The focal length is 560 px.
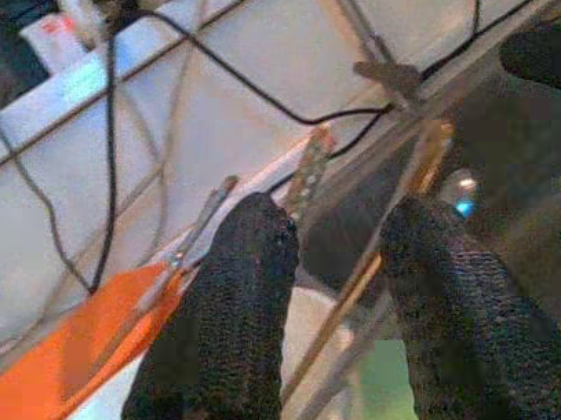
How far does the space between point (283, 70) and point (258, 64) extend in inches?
1.12

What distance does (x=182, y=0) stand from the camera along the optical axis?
531mm

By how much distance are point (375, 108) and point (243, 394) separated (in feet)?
1.90

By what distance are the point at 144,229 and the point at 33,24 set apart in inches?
9.42

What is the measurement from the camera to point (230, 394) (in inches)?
2.45

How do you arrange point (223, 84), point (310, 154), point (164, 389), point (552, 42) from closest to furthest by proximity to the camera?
point (164, 389) → point (552, 42) → point (310, 154) → point (223, 84)

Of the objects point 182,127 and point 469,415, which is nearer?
point 469,415

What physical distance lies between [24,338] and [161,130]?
23.3cm

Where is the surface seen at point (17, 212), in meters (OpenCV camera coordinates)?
(-0.247, 0.002, 0.528)

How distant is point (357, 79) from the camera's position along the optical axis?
2.051ft

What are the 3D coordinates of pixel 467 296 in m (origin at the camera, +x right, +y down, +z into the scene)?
(0.024, 0.011, 0.070)

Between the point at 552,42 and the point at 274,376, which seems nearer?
the point at 274,376

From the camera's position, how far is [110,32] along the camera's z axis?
1.723 ft

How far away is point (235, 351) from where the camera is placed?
0.217 feet

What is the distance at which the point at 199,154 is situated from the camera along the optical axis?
1.889ft

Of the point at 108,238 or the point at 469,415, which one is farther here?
the point at 108,238

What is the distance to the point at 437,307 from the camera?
0.242 ft

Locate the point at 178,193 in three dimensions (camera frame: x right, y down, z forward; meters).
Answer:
(-0.104, -0.017, 0.574)

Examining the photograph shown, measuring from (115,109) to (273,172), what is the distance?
0.18 metres

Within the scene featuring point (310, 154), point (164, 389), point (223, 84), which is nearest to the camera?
point (164, 389)

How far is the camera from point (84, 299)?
53.3 cm

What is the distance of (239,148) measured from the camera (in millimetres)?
589

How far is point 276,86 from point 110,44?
0.577ft
